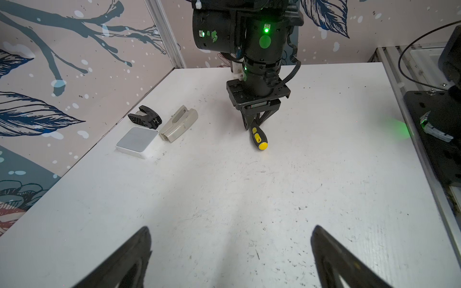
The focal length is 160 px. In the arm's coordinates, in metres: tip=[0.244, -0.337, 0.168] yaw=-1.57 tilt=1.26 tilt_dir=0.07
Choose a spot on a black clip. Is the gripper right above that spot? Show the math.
Black clip: pixel (146, 118)
Going straight down, the gripper lands at: (256, 275)
Gap right in the image ≈ -0.255 m
Gap up in the image ≈ 0.319 m
Image right, in the arm's axes = (cos(yaw), sin(yaw)) = (cos(-1.57), sin(-1.57)) = (0.001, -1.000)
Image up, in the arm's axes = (-sin(yaw), cos(yaw)) = (1.000, 0.001)
Move = gap right × image right + gap up × image up = -0.255 × (0.001, -1.000) + 0.319 × (1.000, 0.001) = (0.319, 0.255) m
New position = tip + move = (0.244, -0.337) + (0.319, 0.255) = (0.563, -0.082) m
Distance to move = √(0.319² + 0.255²) = 0.408 m
Lined up (within 0.02 m)? 0.408 ≥ 0.02, so no
